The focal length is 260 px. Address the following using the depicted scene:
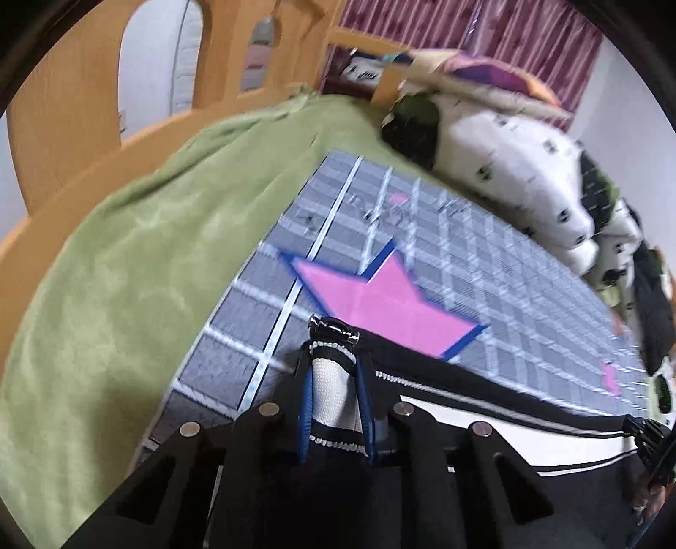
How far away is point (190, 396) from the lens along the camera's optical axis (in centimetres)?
11.3

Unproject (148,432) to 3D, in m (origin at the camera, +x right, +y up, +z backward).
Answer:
(-0.093, -0.071, -0.092)

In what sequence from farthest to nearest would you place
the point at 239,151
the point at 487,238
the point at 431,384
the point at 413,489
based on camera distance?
1. the point at 487,238
2. the point at 239,151
3. the point at 431,384
4. the point at 413,489

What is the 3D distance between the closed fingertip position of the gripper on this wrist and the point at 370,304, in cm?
7.1

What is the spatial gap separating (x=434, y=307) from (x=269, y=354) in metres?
0.139

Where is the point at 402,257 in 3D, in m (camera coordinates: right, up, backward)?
(0.065, 0.033, -0.238)

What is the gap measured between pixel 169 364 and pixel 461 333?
0.212m

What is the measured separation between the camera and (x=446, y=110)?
34.5 centimetres

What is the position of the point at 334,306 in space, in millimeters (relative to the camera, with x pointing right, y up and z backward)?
(0, -10, -180)

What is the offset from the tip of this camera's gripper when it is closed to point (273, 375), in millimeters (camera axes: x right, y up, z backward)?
(-33, -12, -7)

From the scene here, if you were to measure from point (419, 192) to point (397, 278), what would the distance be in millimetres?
173

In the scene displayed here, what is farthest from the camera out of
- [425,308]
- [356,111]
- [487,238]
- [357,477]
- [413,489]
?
[356,111]

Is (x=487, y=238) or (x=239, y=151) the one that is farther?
(x=487, y=238)

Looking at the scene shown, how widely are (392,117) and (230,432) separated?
0.610 metres

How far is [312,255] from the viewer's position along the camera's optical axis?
204mm

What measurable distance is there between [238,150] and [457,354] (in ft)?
1.076

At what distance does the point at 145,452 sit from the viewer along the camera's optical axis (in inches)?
3.31

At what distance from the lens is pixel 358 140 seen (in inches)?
17.16

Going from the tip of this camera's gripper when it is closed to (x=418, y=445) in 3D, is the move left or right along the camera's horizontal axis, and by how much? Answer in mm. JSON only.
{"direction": "right", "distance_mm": 24}

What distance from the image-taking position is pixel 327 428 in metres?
0.096

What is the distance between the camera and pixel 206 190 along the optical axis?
21.7cm

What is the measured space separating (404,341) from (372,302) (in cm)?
3.8

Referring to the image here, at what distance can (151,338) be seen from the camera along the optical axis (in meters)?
0.124

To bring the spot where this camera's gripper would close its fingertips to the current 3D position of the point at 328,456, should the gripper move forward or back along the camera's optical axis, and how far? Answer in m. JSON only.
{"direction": "back", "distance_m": 0.040}

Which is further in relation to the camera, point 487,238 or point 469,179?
point 469,179

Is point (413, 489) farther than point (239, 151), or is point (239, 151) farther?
point (239, 151)

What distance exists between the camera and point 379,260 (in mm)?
225
